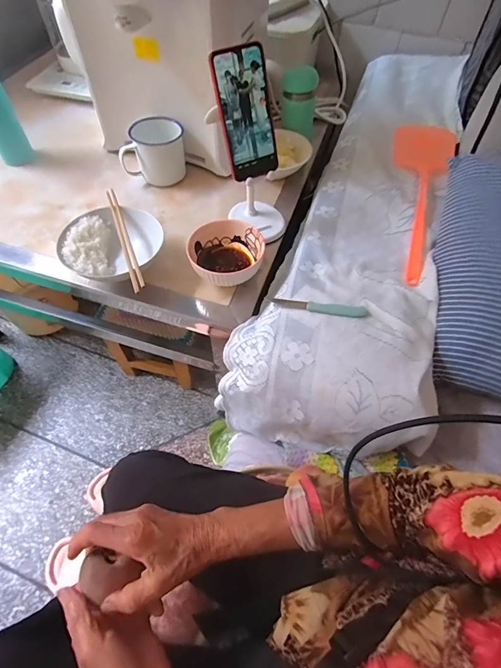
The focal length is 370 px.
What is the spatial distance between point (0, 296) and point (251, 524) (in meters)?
0.79

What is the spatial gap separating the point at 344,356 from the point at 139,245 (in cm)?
36.1

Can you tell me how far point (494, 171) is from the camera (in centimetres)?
70.6

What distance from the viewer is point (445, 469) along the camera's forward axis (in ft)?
1.19

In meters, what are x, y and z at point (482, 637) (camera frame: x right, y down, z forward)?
(0.136, 0.178, 0.216)

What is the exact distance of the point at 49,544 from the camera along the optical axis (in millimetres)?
829

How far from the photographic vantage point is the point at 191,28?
1.792 feet

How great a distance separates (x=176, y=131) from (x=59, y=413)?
2.537 feet

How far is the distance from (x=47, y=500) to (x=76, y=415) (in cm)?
21.3

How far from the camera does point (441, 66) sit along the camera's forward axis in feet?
2.81

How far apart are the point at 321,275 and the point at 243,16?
0.43m

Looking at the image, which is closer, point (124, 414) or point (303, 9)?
point (303, 9)

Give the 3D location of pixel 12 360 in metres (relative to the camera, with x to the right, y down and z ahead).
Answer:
(-0.702, 0.080, 1.087)

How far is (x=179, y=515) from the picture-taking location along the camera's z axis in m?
0.39

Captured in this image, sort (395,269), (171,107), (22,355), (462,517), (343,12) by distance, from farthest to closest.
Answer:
(22,355), (343,12), (171,107), (395,269), (462,517)

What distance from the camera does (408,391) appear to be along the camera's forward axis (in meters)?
0.46

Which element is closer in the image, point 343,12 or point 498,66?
point 498,66

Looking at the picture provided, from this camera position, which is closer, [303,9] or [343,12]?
[303,9]

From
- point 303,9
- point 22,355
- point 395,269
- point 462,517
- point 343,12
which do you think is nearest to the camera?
point 462,517

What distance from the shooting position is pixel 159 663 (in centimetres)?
32.9

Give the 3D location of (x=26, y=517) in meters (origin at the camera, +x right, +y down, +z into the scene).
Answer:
(-0.522, 0.428, 0.859)

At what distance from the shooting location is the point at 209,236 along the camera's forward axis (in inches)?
23.38

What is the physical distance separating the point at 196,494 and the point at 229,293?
0.29m
